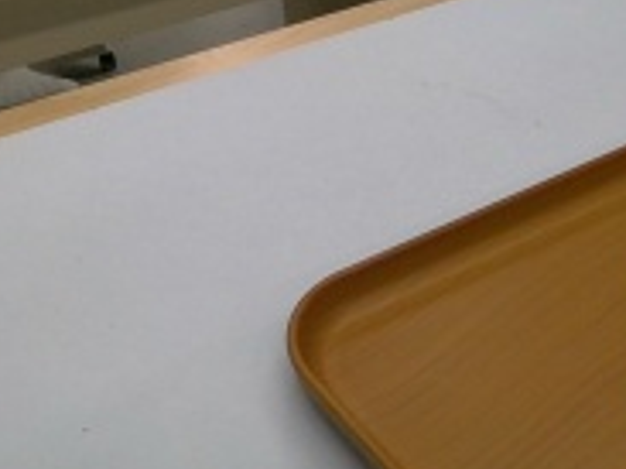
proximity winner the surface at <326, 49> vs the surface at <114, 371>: the surface at <114, 371>
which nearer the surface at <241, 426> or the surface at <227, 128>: the surface at <241, 426>
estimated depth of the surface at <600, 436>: 19.3 centimeters
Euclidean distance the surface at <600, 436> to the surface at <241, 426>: 9.1 centimeters
